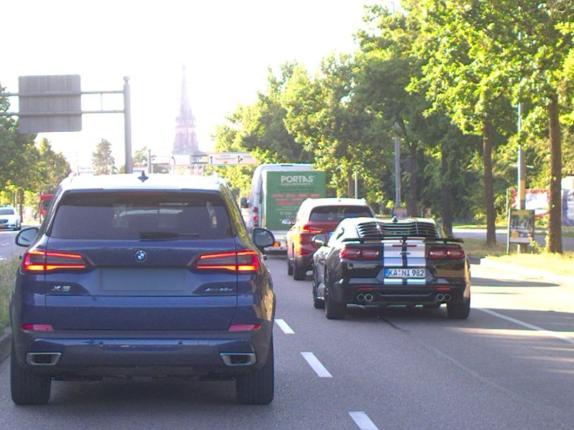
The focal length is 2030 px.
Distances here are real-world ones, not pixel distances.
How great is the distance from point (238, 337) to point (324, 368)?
16.8ft

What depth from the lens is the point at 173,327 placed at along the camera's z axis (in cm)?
1392

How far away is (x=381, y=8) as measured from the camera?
69.0 metres

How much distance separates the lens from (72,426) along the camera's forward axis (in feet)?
46.1

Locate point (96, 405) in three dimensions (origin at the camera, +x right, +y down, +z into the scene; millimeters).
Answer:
(-1456, 1448, 15479)

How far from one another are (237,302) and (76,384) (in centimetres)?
154

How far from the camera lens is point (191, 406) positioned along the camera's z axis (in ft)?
50.2

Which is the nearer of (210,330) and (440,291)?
(210,330)

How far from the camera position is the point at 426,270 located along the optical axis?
2553cm

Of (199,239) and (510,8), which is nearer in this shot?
(199,239)

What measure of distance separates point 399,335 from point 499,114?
1360 inches

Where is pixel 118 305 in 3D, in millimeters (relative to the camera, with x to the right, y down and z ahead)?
(-1153, 617, 13896)

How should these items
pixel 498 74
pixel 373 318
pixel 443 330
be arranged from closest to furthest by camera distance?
pixel 443 330 → pixel 373 318 → pixel 498 74

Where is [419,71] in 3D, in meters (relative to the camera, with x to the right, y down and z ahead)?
(4.47, -4.79, 68.67)

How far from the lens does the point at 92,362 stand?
1380cm

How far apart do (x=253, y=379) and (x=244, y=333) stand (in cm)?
39

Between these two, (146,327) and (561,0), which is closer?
(146,327)

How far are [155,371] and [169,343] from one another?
213 millimetres

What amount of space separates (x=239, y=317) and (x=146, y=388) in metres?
0.94

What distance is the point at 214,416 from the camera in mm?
14713

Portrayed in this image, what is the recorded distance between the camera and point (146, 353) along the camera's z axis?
13847mm

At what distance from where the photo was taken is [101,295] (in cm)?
1393

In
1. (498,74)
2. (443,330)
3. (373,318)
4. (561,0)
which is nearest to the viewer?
(443,330)
